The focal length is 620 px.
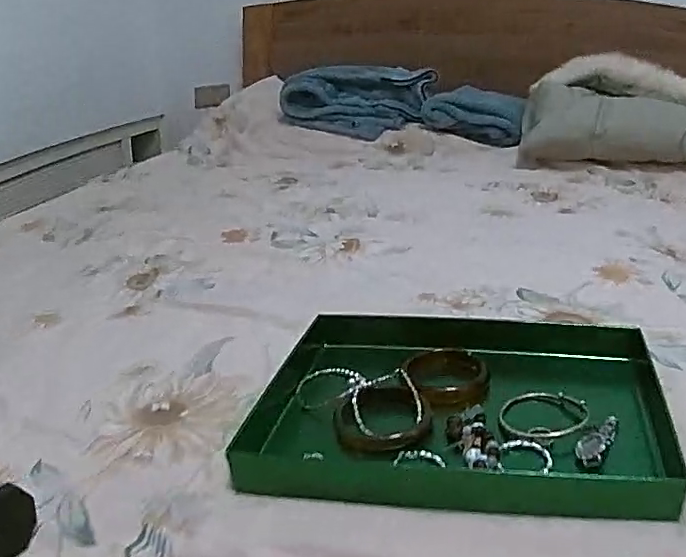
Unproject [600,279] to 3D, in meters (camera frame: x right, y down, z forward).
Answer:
(0.310, -0.006, 0.704)

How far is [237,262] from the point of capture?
83.6 cm

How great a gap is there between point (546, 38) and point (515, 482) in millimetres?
1654

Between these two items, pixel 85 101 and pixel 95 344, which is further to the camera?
pixel 85 101

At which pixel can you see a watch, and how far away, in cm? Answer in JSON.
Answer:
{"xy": [596, 441], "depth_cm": 38.4}

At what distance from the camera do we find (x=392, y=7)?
6.068 feet

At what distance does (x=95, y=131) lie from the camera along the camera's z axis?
6.929ft

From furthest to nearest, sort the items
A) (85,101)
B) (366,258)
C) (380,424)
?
(85,101) → (366,258) → (380,424)

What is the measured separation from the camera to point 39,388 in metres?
0.549

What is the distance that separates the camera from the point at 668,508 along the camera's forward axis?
31.3 centimetres

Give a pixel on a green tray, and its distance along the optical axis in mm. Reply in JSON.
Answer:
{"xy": [451, 493], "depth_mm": 350}

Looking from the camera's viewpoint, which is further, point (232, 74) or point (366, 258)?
point (232, 74)

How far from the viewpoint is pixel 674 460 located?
33.8 cm

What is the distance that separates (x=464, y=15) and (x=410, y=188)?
87.7 centimetres

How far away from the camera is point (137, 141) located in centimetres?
235.4

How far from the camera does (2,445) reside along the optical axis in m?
0.462

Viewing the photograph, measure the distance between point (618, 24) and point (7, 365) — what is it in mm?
1707

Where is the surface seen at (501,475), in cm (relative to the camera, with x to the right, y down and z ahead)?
(9.2, 11.5, 33.8)

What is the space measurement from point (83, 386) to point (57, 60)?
5.774 ft
